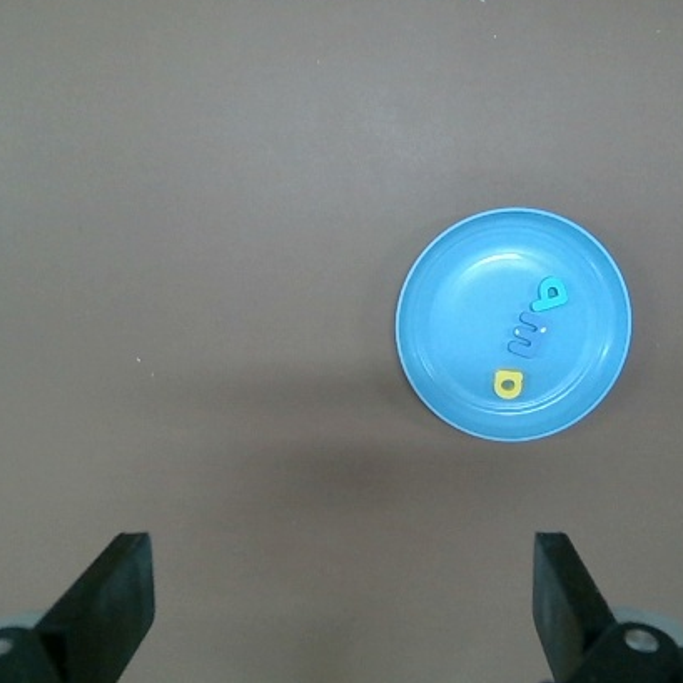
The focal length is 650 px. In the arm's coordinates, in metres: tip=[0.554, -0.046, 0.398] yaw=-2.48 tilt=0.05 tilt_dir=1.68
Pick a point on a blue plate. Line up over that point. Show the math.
Blue plate: pixel (511, 313)
Spot straight below the gripper: (386, 314)
Gap right in the image ≈ 0.108 m
Gap up in the image ≈ 0.001 m
Image right, in the arm's axes = (cos(yaw), sin(yaw)) = (cos(-2.48), sin(-2.48)) = (-0.789, -0.614)
Image up, in the arm's axes = (-sin(yaw), cos(yaw)) = (0.614, -0.789)
Move = gap right * image right + gap up * image up = 0.108 * (-0.789, -0.614) + 0.001 * (0.614, -0.789) = (-0.085, -0.067) m
Target = tip + move = (0.554, -0.046) + (-0.085, -0.067) = (0.469, -0.113) m
Distance to move = sqrt((-0.085)^2 + (-0.067)^2) = 0.108 m
Lined up to begin with (within 0.02 m)? 0.108 >= 0.02, so no
